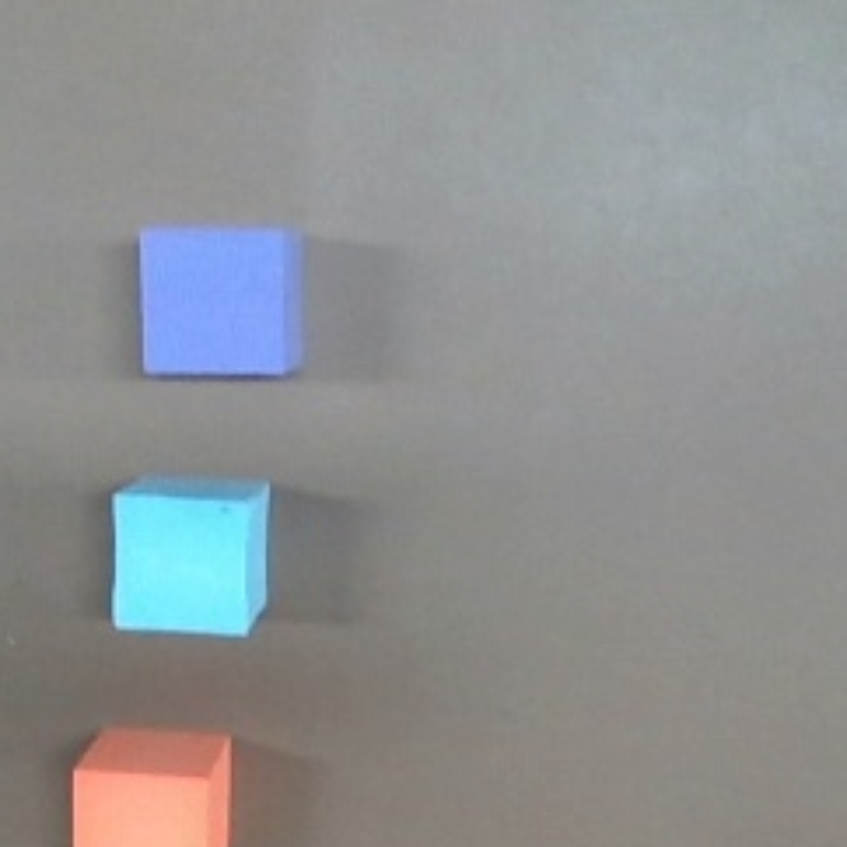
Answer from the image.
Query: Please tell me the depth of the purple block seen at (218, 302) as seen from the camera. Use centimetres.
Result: About 56.5 centimetres.
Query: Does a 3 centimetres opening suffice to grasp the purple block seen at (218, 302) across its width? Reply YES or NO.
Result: NO
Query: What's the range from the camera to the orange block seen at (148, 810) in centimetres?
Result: Around 61.1 centimetres.
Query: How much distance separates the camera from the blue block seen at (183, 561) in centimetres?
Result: 58.4 centimetres from the camera.
